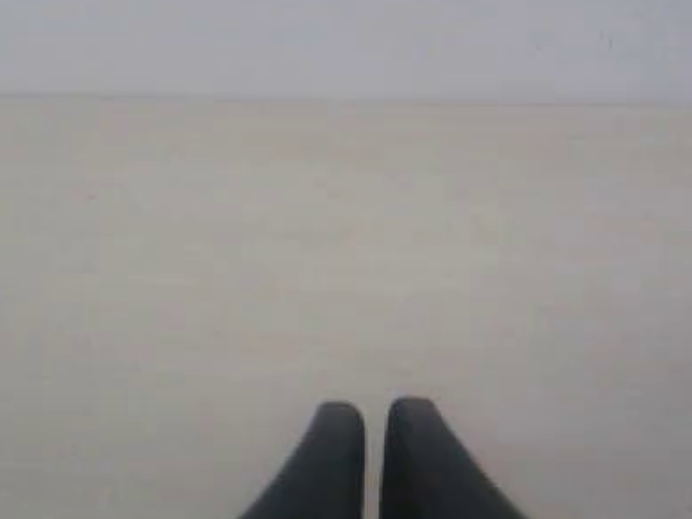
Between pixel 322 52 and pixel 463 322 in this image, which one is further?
pixel 322 52

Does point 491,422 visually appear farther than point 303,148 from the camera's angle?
No

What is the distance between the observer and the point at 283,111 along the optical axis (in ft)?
2.128

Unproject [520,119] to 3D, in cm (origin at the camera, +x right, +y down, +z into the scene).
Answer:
(12.5, -10.0, 62.4)

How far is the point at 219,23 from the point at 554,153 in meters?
0.254

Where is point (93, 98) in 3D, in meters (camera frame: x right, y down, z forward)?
(-0.190, -0.121, 0.672)

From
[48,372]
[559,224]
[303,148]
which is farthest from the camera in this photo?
[303,148]

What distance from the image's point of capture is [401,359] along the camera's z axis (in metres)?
0.402

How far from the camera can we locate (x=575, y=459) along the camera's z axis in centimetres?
34.7

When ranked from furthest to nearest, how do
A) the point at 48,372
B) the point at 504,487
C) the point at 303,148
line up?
1. the point at 303,148
2. the point at 48,372
3. the point at 504,487

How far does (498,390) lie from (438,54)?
1.066ft

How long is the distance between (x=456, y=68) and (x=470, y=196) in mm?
147

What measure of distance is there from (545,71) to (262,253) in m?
0.280

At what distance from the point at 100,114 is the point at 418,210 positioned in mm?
268

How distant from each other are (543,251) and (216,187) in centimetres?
20.6

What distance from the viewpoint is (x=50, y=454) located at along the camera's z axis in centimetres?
35.7

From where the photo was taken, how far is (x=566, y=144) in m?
0.588

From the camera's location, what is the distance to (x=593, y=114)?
24.78 inches

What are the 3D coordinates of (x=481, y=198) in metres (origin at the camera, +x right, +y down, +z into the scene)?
(0.082, -0.037, 0.530)

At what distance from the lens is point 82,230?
1.663 feet

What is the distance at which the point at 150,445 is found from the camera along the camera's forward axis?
1.181 feet

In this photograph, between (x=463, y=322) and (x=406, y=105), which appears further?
(x=406, y=105)

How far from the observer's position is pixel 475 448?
35.3 cm
